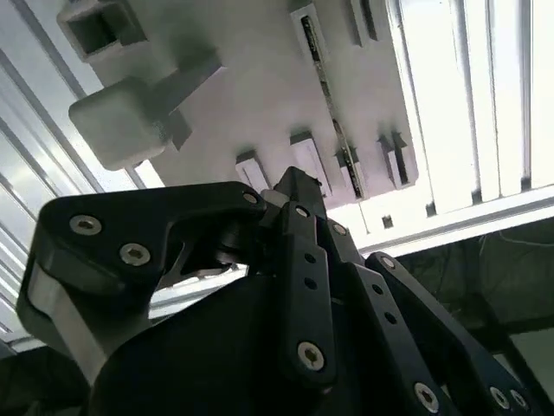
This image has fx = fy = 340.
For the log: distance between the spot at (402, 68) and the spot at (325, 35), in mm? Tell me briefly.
Roughly 62 mm.

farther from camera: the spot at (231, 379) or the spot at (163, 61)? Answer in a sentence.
My answer is the spot at (163, 61).

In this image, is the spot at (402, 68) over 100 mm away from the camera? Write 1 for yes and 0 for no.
1

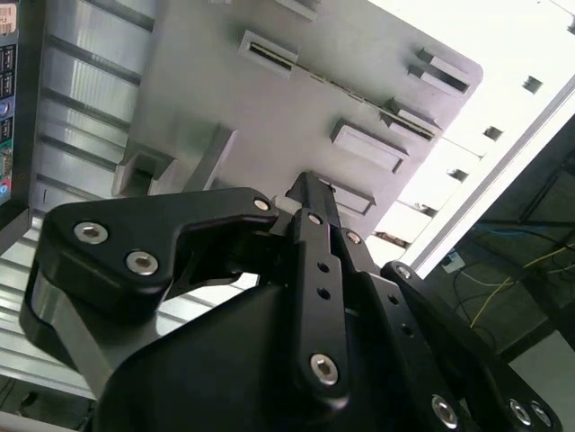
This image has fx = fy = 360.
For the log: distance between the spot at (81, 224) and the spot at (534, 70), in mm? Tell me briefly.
Roughly 296 mm.

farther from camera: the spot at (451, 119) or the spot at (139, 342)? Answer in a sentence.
My answer is the spot at (451, 119).

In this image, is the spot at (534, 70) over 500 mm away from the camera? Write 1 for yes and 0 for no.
0

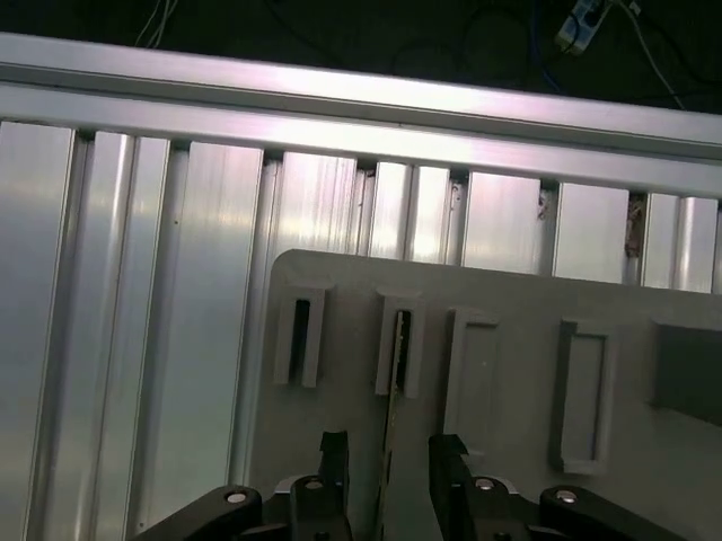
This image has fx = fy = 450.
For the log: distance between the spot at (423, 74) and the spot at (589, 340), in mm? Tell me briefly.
Roughly 996 mm.

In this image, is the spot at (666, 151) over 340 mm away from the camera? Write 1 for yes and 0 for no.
0

